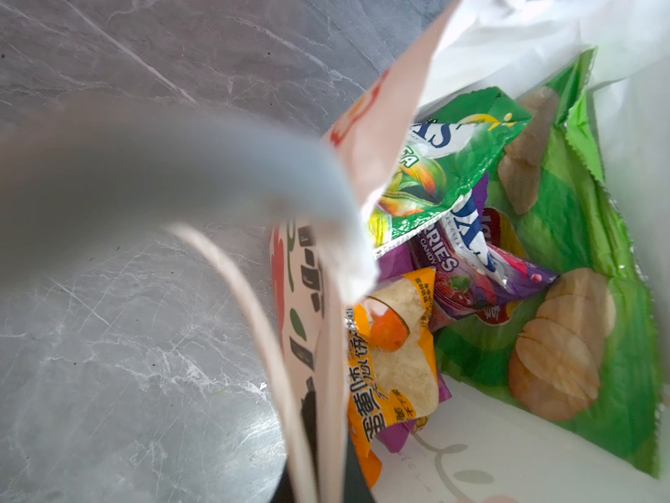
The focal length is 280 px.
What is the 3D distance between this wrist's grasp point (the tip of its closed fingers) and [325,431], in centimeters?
2.1

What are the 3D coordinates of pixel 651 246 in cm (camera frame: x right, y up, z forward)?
(13.8, 0.2, 12.9)

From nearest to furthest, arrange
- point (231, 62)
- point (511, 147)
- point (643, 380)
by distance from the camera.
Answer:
point (643, 380) < point (511, 147) < point (231, 62)

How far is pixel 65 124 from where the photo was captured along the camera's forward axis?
10.41 inches

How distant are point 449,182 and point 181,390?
291mm

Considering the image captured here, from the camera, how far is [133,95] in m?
0.28

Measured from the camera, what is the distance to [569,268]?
6.18 inches

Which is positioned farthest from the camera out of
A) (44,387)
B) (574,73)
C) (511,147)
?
(44,387)

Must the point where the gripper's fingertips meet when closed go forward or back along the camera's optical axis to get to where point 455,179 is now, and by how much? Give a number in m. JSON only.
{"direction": "forward", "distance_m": 0.060}

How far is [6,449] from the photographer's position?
234mm

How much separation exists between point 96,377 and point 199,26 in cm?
35.6

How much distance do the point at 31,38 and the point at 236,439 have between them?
1.401 ft

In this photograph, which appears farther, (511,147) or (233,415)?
(233,415)

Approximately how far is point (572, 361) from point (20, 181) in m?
0.43

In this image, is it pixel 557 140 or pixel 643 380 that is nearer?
pixel 643 380

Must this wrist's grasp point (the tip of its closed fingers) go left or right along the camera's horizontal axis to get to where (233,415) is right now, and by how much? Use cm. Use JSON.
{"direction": "left", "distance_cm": 9.8}

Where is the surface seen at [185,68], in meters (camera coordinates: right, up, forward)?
(-0.164, 0.187, 0.298)

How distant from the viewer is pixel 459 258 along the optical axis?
0.19 meters

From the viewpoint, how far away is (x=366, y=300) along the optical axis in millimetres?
156

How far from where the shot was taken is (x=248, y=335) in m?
0.29

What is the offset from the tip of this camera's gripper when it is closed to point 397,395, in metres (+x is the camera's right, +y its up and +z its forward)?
(0.040, -0.026, 0.065)

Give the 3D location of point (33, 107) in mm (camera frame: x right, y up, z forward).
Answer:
(-295, 131, 259)

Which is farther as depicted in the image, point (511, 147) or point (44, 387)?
point (44, 387)

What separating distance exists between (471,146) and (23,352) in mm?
391

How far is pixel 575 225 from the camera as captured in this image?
15.2 cm

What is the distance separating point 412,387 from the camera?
0.17 metres

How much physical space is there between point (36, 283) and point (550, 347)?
1.323ft
